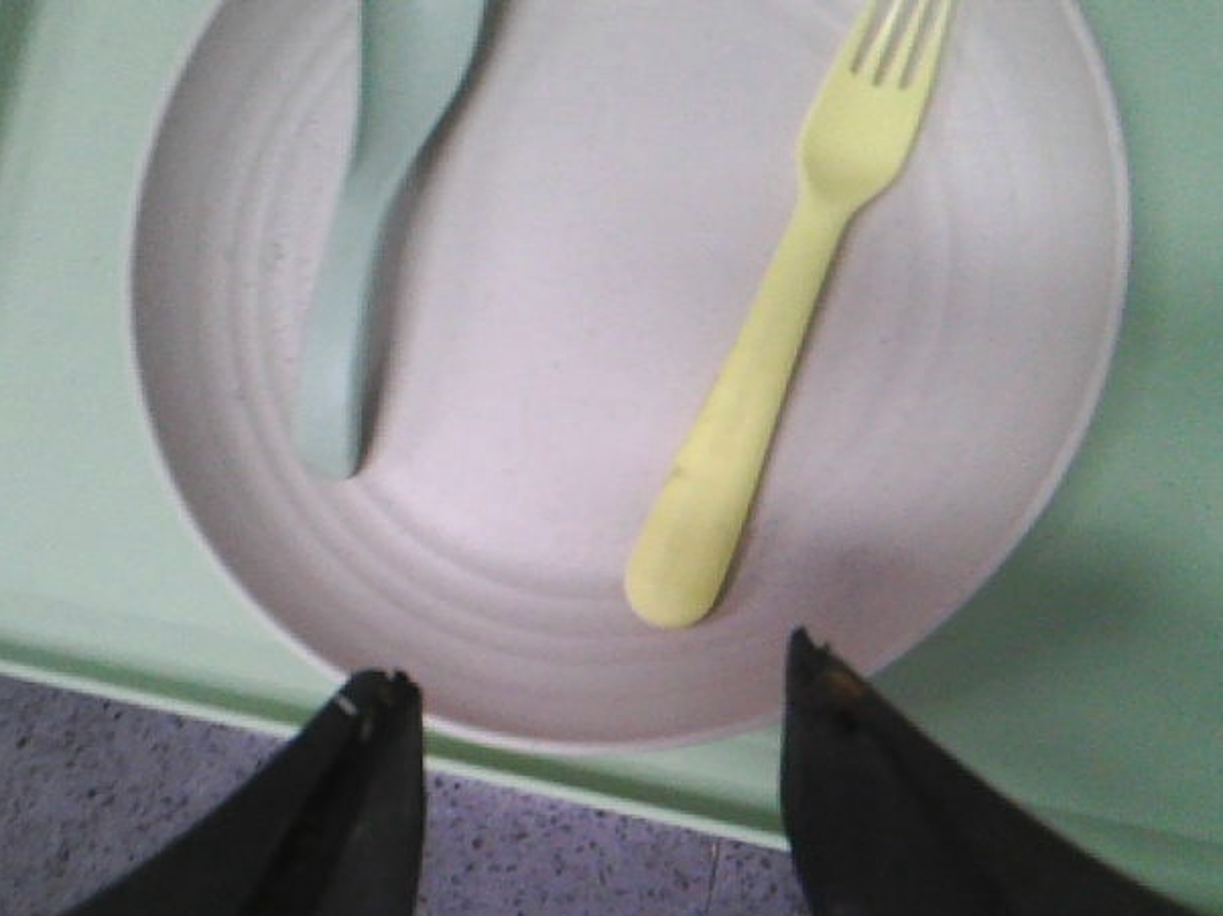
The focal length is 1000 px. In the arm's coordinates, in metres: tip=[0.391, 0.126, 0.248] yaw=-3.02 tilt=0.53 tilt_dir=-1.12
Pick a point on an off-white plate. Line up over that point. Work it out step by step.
Off-white plate: pixel (590, 228)
Where the gripper would land: (689, 676)
Offset right in the picture ≈ -0.023 m
Offset up in the picture ≈ 0.111 m
Picture right, in the arm's axes = (cos(yaw), sin(yaw)) = (cos(-3.02), sin(-3.02)) = (-0.993, -0.121)
Picture up, in the arm's axes = (-sin(yaw), cos(yaw)) = (0.121, -0.993)
Move = offset right × picture right + offset up × picture up = -0.023 × (-0.993, -0.121) + 0.111 × (0.121, -0.993) = (0.036, -0.107) m
Goal = tip + move = (0.391, 0.126) + (0.036, -0.107) = (0.427, 0.019) m
Distance to move = √(0.036² + (-0.107)²) = 0.113 m
Already lined up (within 0.02 m)? 0.113 ≥ 0.02, so no
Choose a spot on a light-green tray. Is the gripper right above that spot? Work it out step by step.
Light-green tray: pixel (1077, 685)
Where the gripper would land: (689, 676)
Offset right in the picture ≈ 0.084 m
Offset up in the picture ≈ -0.004 m
Picture right, in the arm's axes = (cos(yaw), sin(yaw)) = (cos(-3.02), sin(-3.02)) = (-0.993, -0.121)
Picture up, in the arm's axes = (-sin(yaw), cos(yaw)) = (0.121, -0.993)
Move = offset right × picture right + offset up × picture up = 0.084 × (-0.993, -0.121) + (-0.004) × (0.121, -0.993) = (-0.084, -0.006) m
Goal = tip + move = (0.391, 0.126) + (-0.084, -0.006) = (0.307, 0.120) m
Distance to move = √((-0.084)² + (-0.006)²) = 0.084 m
Lined up (within 0.02 m)? 0.084 ≥ 0.02, so no
